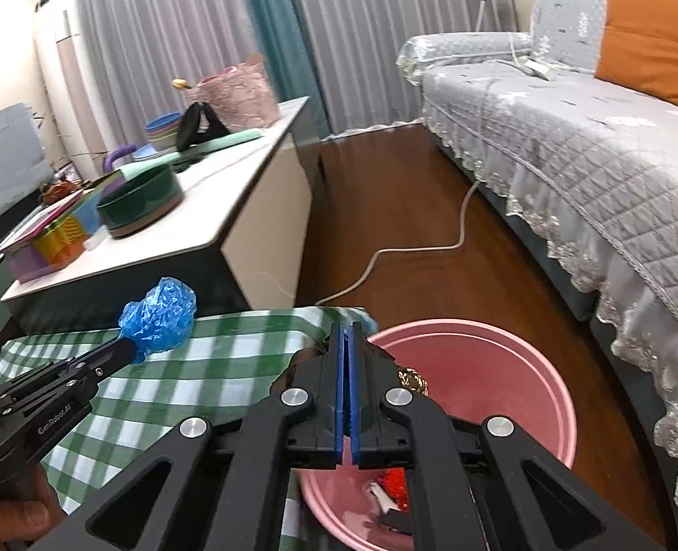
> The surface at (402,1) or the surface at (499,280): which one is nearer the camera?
surface at (499,280)
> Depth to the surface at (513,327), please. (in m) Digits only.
0.62
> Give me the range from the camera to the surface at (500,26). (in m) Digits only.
1.40
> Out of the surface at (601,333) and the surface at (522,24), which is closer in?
surface at (601,333)
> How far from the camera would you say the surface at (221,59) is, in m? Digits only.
1.67
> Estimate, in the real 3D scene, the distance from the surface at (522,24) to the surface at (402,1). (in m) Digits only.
0.80
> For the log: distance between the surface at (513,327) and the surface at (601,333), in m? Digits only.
0.21
